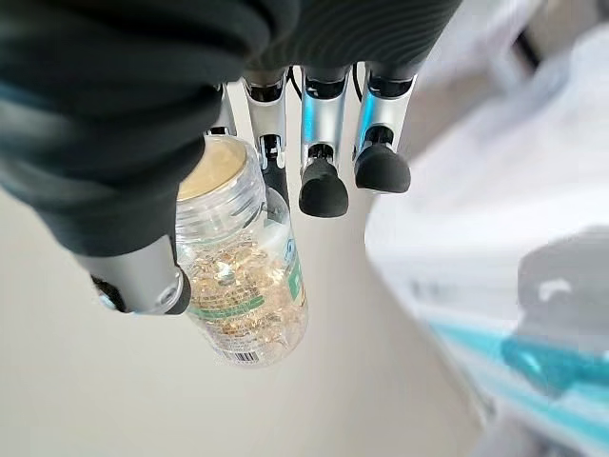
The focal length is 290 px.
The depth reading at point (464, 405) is 29 in.
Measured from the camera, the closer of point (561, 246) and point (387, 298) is point (561, 246).
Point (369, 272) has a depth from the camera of 27 in.
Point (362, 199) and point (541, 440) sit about 20 in from each other.
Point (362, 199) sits 27 in from the camera.
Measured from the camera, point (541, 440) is 17 in away.
